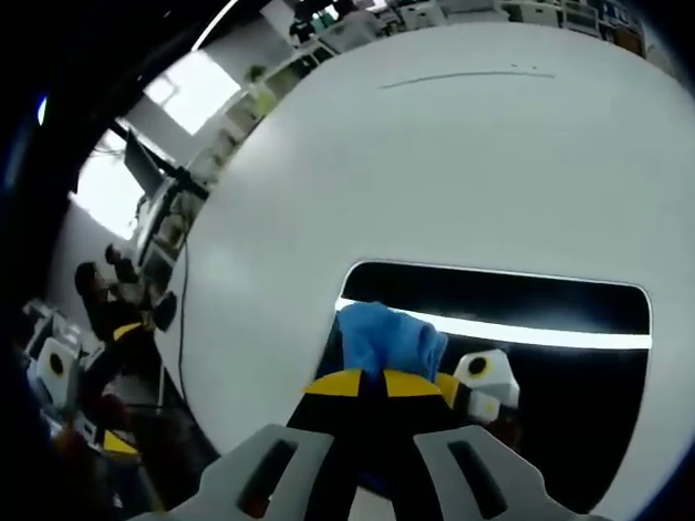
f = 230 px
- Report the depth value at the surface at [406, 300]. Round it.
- 6 inches
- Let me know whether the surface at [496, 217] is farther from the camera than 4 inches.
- yes
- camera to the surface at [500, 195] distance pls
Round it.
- 6 inches
